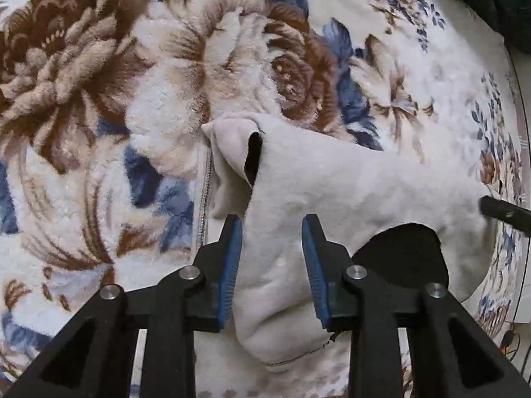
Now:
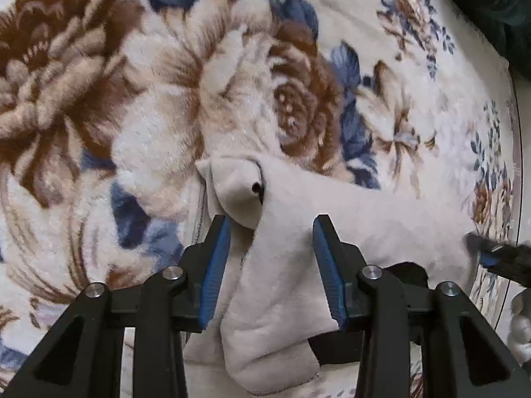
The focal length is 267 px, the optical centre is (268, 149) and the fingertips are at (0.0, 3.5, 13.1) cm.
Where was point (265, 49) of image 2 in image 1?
[261, 27]
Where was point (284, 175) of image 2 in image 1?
[282, 132]
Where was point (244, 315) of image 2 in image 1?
[249, 272]
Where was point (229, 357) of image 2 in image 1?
[238, 322]
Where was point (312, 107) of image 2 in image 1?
[308, 76]
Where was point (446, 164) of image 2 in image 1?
[447, 130]
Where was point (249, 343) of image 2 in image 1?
[257, 302]
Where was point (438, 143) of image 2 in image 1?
[437, 110]
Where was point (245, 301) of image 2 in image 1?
[250, 257]
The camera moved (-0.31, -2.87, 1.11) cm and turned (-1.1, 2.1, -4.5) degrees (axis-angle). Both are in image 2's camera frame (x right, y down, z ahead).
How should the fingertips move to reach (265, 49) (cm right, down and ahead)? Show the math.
In image 1: (261, 27)
Lens distortion: too large to triangulate
Estimated depth ≈ 17.8 cm
Right of the camera ≈ -0.2 cm
Down from the camera ≈ -7.0 cm
From the fingertips = (right, down, depth) − fingertips = (-0.2, -7.0, 17.8) − (0.0, 3.5, 13.1) = (-0.2, -10.5, 4.7) cm
Would closing now pinch that exact spot? no
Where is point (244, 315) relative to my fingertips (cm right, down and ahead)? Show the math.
In image 1: (249, 272)
Lens distortion: too large to triangulate
Estimated depth ≈ 11.9 cm
Right of the camera ≈ -1.3 cm
Down from the camera ≈ 8.6 cm
From the fingertips = (right, down, depth) − fingertips = (-1.3, 8.6, 11.9) − (0.0, 3.5, 13.1) = (-1.3, 5.1, -1.2) cm
Would closing now pinch that exact spot? no
